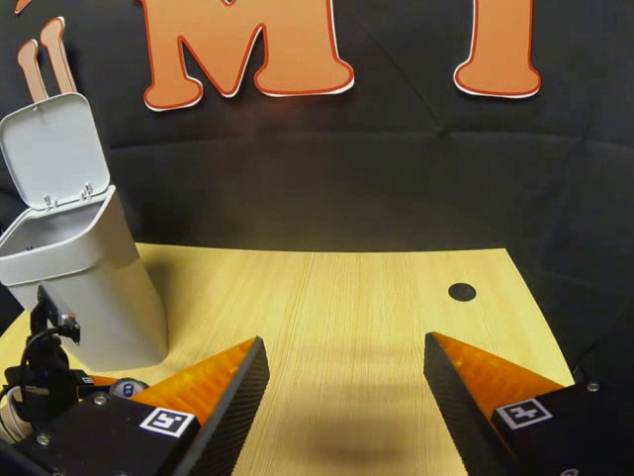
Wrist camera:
How far from the camera would you say the bin @ <85, 287> is?
1. 318 millimeters
2. 659 millimeters
1
Determine whether point <381, 195> or point <200, 118> is closer to the camera.
1. point <200, 118>
2. point <381, 195>
1
Does point <342, 288> lie beyond 1000 millimeters of the camera?
1. No
2. Yes
1
What depth would a depth sensor at the camera report for point <210, 173>?
1. 557 millimeters
2. 283 millimeters
1
Determine whether point <80, 229> is positioned at a distance of less than 700 millimeters from the camera.
1. Yes
2. No
1
Between point <267, 270> and point <244, 392>, which is nearer the lens?
1. point <267, 270>
2. point <244, 392>
2
